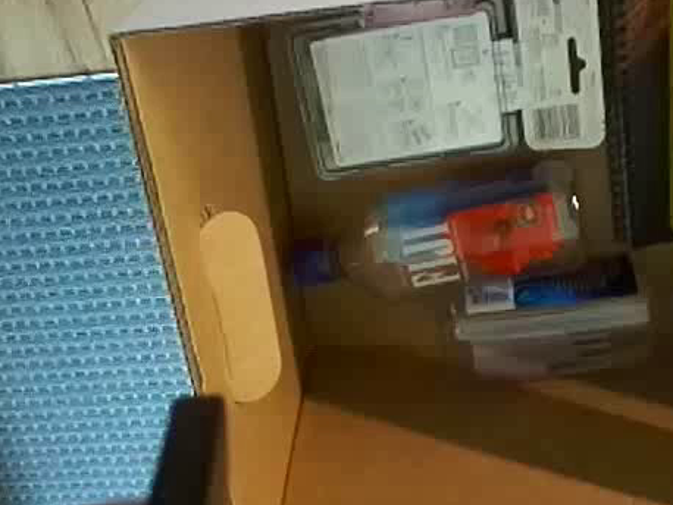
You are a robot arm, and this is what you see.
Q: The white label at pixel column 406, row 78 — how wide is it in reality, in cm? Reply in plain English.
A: The real-world width of the white label at pixel column 406, row 78 is close to 9.6cm.
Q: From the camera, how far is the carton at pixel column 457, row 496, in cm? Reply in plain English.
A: From the viewpoint of this photo, the carton at pixel column 457, row 496 is 58.6cm away.
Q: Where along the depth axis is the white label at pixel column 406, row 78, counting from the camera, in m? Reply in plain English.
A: From the viewpoint of this photo, the white label at pixel column 406, row 78 is 0.584m away.
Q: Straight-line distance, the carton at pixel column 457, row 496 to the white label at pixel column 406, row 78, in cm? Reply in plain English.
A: From the carton at pixel column 457, row 496 to the white label at pixel column 406, row 78 it is 22.9cm.
